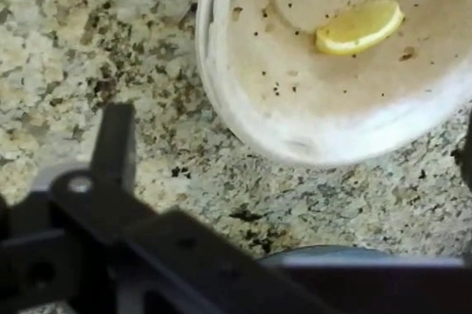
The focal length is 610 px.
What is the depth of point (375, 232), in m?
0.52
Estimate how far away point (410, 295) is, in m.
0.09
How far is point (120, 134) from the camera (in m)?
0.14
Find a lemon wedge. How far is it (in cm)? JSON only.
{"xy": [359, 26], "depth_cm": 37.5}
